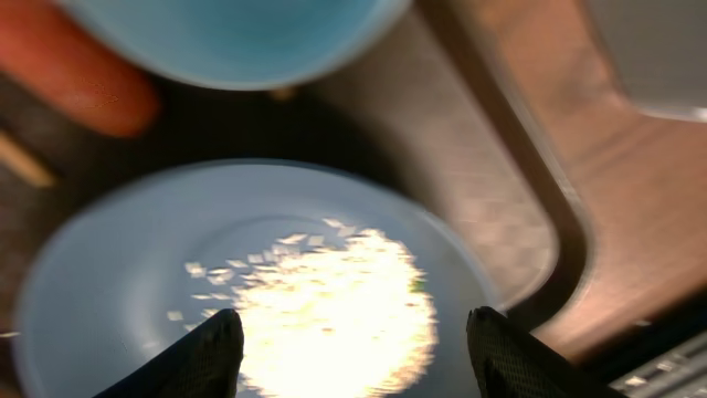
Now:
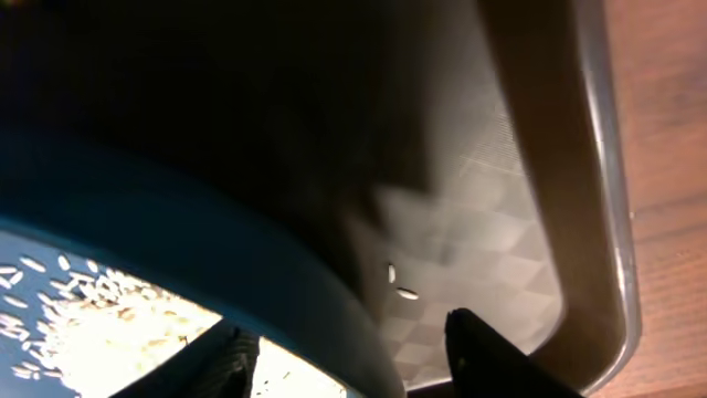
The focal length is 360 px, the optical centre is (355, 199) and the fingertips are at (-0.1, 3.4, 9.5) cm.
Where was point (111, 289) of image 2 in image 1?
[277, 272]
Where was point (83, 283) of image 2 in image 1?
[261, 271]
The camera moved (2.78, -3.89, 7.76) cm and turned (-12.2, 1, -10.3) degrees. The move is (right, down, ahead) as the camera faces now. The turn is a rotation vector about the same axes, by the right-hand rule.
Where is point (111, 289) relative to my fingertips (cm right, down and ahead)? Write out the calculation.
Same point in image 1: (277, 272)
Lens distortion: small
With the camera's turn undone = (277, 272) rotated by (12.2, -1, 10.3) degrees = (267, 179)
Shift in x = 267 − 111 = 156 px
Pixels from centre = 267 − 355 = -88 px
Depth = (focal length × move right − pixels from centre × move ahead) ÷ shift = (360 × 2.78 − (-88) × 7.76) ÷ 156 = (1000.8 − (-682.88)) ÷ 156 = 1683.68 ÷ 156 = 10.8 cm
Right of the camera = (x − centre x) × depth ÷ focal length = (111 − 355) × 10.8 ÷ 360 = -7.3 cm
Down from the camera = (y − centre y) × depth ÷ focal length = (289 − 199) × 10.8 ÷ 360 = 2.7 cm
Offset = (right, down, depth) − fingertips = (-7.3, 2.7, 10.8) − (-0.1, 3.4, 9.5) = (-7.2, -0.7, 1.3) cm
Between the fingers? no
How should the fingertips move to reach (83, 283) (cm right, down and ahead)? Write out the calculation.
Same point in image 1: (261, 271)
Lens distortion: small
With the camera's turn undone = (261, 271) rotated by (12.2, -1, 10.3) degrees = (251, 176)
Shift in x = 251 − 83 = 168 px
Pixels from centre = 251 − 355 = -104 px
Depth = (focal length × move right − pixels from centre × move ahead) ÷ shift = (360 × 2.78 − (-104) × 7.76) ÷ 168 = (1000.8 − (-807.04)) ÷ 168 = 1807.84 ÷ 168 = 10.8 cm
Right of the camera ≈ -8.3 cm
Down from the camera ≈ 2.6 cm
Offset = (right, down, depth) − fingertips = (-8.3, 2.6, 10.8) − (-0.1, 3.4, 9.5) = (-8.2, -0.8, 1.3) cm
Between the fingers? no
